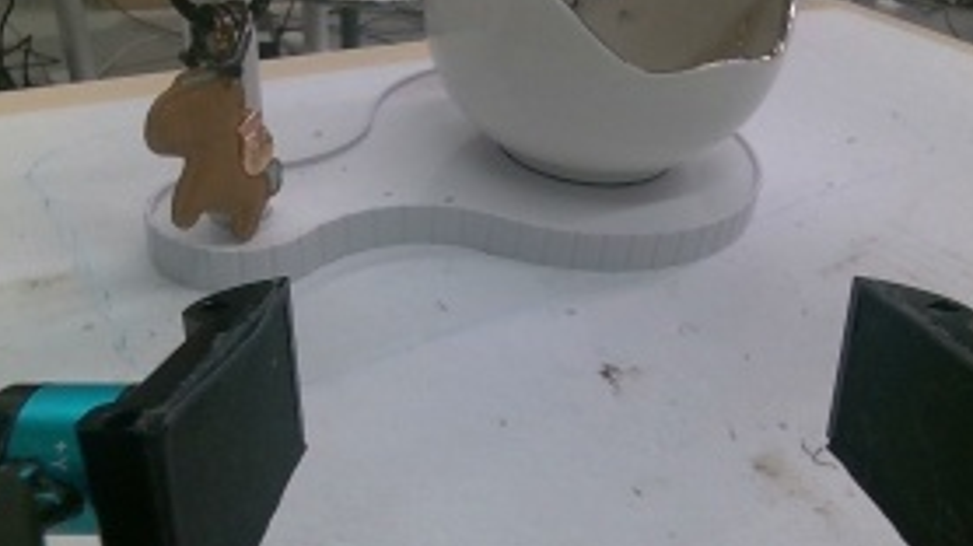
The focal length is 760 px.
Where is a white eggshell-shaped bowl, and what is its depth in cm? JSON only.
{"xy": [600, 120], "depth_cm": 25.5}
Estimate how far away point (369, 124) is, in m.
0.322
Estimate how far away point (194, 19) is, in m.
0.211
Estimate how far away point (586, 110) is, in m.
0.253
